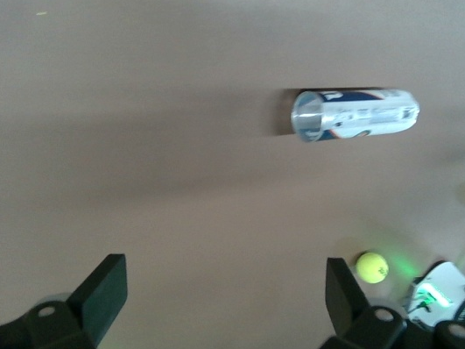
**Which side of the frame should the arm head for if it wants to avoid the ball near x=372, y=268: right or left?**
left

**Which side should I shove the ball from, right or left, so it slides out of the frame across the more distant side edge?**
right

